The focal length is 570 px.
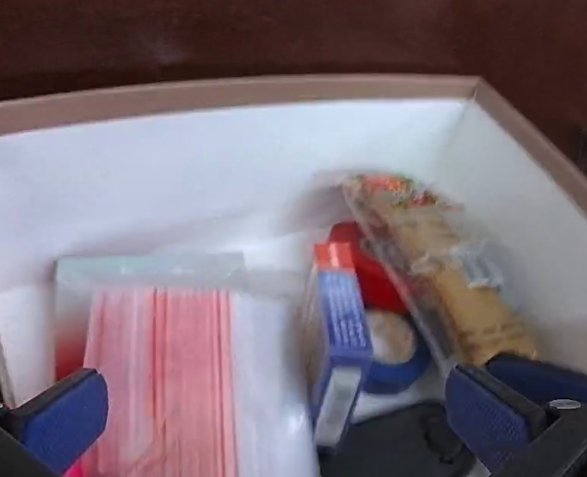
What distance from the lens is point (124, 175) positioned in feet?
0.865

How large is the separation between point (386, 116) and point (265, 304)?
14.2cm

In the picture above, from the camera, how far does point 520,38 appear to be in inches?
14.10

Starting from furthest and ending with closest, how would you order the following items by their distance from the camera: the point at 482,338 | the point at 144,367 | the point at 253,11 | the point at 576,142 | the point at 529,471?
the point at 576,142 > the point at 482,338 > the point at 253,11 > the point at 144,367 > the point at 529,471

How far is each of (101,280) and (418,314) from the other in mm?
164

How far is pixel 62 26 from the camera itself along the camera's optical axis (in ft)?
0.690

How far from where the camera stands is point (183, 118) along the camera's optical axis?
0.258 metres

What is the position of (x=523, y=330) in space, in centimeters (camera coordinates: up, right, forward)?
(-5.4, 13.7, 32.0)

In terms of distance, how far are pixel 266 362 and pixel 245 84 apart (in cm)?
12.8

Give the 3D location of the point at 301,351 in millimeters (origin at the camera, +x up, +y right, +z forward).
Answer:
(-49, 3, 249)

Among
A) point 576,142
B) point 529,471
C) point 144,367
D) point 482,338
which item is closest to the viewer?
point 529,471

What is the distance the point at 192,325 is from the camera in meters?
0.232

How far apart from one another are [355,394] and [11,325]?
6.79 inches

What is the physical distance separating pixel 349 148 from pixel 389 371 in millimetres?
129

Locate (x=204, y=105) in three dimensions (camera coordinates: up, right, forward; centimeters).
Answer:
(6.2, -4.1, 26.2)

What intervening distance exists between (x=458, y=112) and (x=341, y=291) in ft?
0.550

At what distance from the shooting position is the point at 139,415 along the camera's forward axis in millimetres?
198

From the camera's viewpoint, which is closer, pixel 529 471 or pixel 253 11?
pixel 529 471

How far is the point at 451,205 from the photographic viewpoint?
36.3 cm

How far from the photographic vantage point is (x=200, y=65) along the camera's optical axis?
25.9 centimetres

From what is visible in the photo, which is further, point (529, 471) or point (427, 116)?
point (427, 116)

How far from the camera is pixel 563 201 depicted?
31.2cm

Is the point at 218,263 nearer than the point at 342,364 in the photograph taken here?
No
